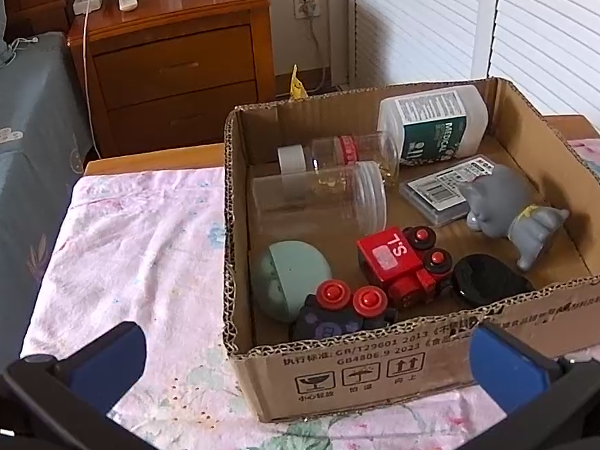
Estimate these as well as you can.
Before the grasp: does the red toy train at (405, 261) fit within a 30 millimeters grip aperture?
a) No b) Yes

a)

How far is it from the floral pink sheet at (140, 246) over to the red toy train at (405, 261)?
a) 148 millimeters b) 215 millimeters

b)

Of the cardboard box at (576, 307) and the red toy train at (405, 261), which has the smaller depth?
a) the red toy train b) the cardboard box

b)

